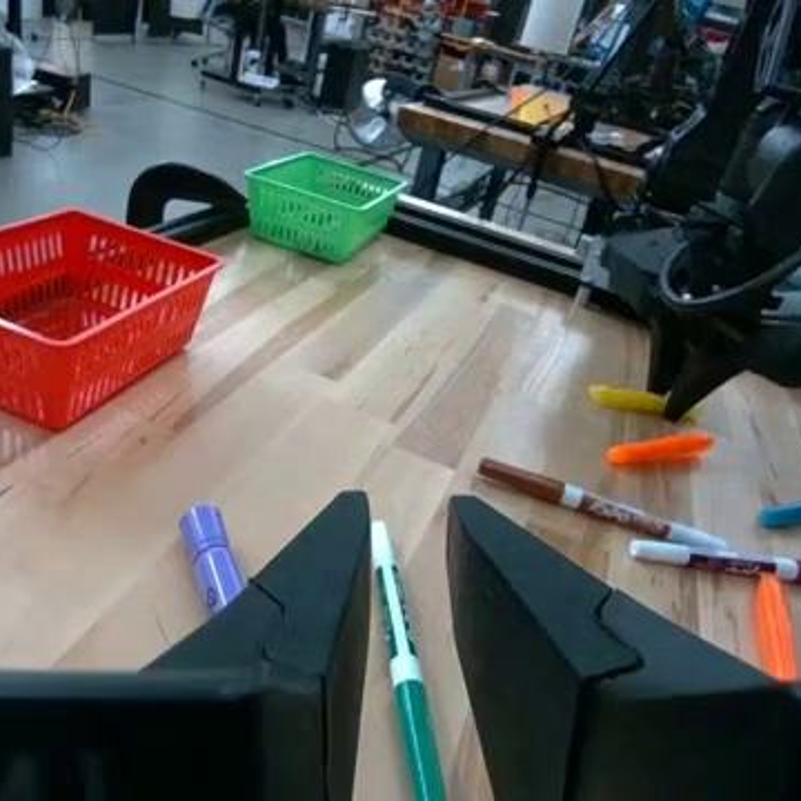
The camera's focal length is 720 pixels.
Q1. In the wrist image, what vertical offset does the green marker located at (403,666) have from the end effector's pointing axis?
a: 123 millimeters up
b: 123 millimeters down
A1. b

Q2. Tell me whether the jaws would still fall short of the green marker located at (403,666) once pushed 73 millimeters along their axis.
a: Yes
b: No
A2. a

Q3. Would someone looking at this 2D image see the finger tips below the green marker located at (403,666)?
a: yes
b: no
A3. b

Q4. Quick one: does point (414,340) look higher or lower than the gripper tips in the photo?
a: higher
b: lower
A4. a

